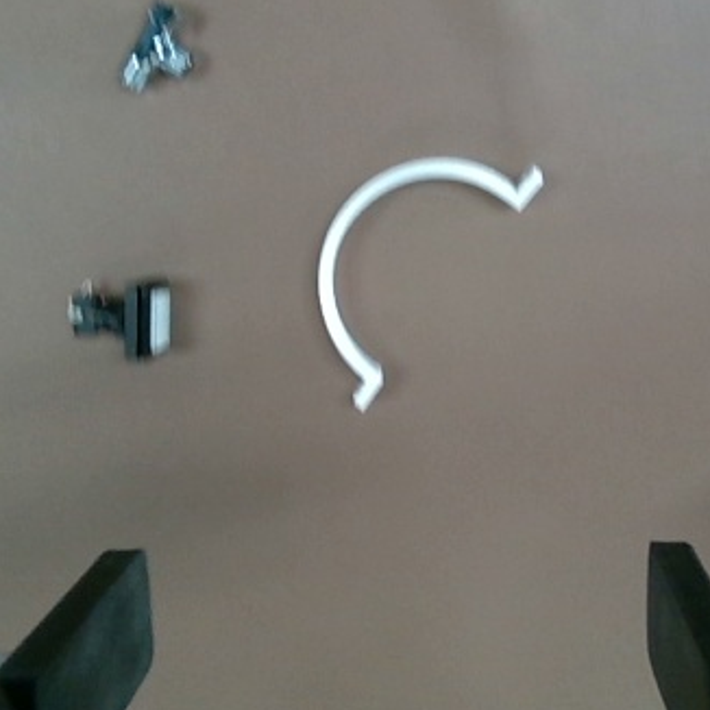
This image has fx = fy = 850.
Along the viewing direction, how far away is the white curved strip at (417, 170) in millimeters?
approx. 568 mm
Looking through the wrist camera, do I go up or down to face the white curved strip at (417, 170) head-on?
up
